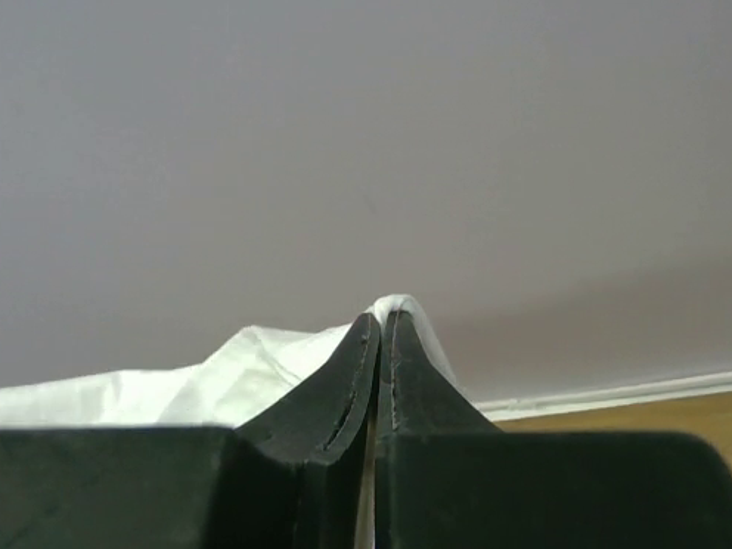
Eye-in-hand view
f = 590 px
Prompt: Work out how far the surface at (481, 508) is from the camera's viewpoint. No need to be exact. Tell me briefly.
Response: Close to 31mm.

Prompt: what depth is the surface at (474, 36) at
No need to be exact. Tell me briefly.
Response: Estimated at 273mm.

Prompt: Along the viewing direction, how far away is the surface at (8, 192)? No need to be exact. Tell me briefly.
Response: Its depth is about 432mm.

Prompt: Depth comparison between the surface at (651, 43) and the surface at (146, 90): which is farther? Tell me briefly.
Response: The surface at (146, 90) is further away.

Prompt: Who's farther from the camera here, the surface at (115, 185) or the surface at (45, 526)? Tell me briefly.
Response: The surface at (115, 185), by depth.

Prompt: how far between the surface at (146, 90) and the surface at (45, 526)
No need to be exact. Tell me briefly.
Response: approx 341mm

